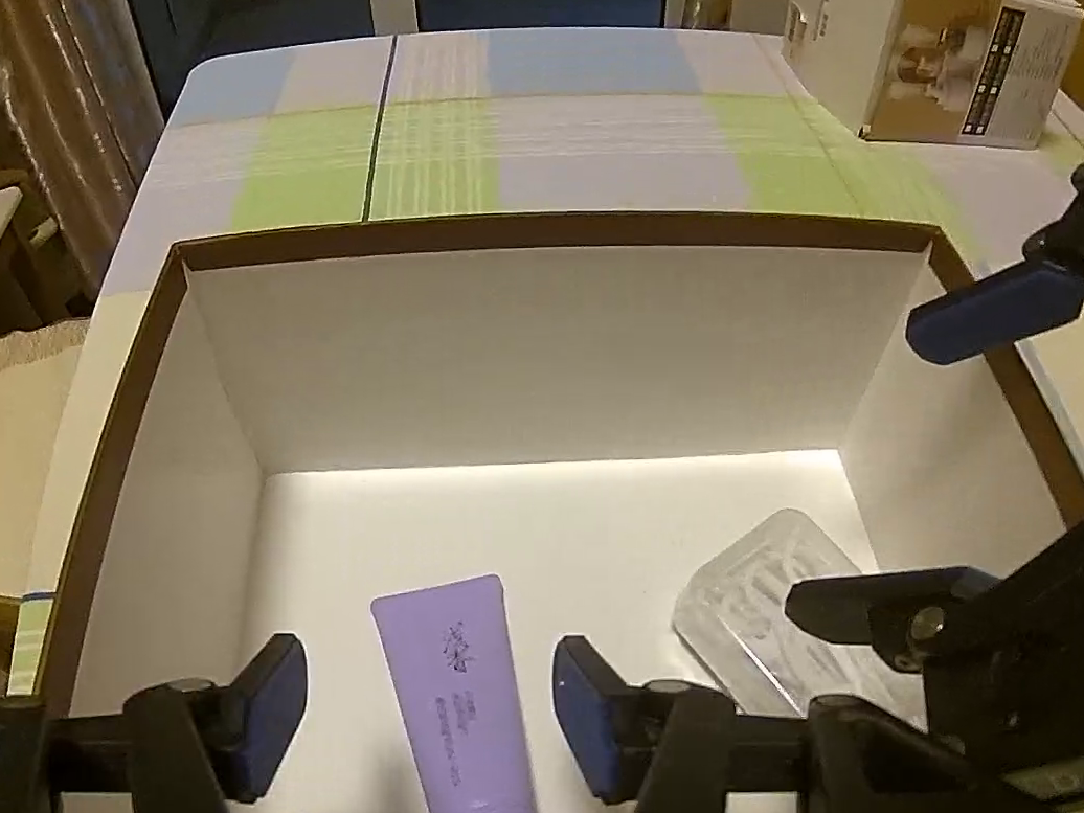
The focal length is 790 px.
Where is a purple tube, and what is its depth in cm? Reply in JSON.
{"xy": [441, 637], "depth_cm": 22.7}
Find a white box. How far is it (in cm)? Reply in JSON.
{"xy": [918, 32], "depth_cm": 32.4}
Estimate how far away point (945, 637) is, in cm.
11.0
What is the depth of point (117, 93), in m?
1.12
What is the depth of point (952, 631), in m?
0.11
